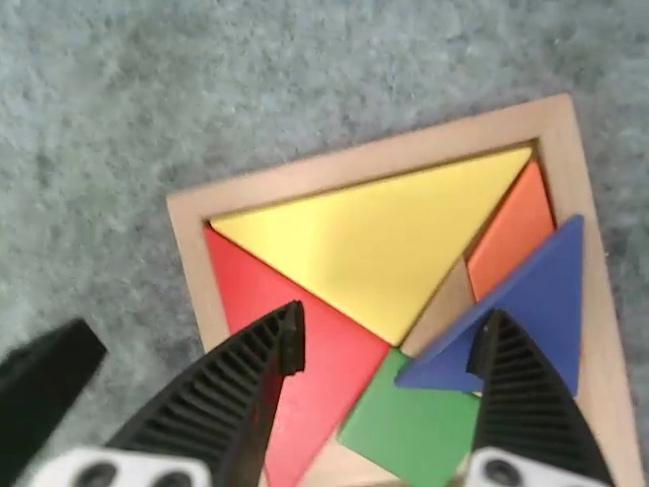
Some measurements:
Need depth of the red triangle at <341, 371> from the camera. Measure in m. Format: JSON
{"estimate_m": 0.141}
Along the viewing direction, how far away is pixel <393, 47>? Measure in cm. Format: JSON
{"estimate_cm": 13.8}
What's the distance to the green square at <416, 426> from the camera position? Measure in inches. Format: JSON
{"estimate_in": 5.5}
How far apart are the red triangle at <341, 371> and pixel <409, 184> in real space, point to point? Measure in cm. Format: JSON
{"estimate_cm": 6.1}
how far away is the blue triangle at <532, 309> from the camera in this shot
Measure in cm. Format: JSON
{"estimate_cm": 12.4}
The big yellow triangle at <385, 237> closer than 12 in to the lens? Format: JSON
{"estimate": true}
